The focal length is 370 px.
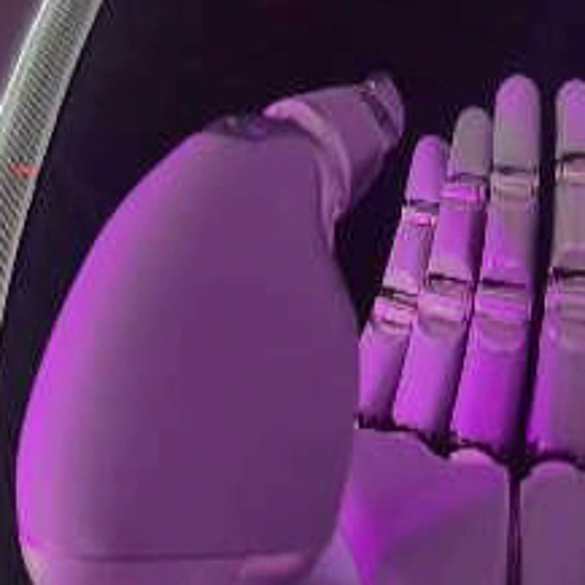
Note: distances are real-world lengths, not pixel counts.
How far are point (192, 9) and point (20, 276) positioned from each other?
1055 mm

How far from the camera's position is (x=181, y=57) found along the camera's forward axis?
101.8cm

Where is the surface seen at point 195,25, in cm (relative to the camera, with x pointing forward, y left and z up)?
(101.6, 32.2, 66.8)

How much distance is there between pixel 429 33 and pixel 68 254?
1.213 metres

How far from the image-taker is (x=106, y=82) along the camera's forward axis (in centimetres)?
116.8

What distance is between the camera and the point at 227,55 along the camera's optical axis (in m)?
0.943

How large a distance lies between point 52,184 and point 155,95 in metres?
0.548

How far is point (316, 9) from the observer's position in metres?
0.842

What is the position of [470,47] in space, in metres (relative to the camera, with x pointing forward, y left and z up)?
(0.670, -0.394, 0.424)

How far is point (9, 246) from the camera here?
48.85 inches

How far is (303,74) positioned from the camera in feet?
2.742

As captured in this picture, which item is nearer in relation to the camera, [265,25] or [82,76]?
[265,25]

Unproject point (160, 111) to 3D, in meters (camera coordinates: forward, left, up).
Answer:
(1.020, 0.410, 0.428)

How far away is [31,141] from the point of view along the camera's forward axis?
1.239m

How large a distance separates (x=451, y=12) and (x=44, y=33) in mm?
1564

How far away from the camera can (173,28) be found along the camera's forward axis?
105.8cm

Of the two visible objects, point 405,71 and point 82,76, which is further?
point 82,76

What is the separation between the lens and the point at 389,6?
0.760 m

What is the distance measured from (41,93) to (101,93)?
350 millimetres

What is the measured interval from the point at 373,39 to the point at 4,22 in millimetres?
1494
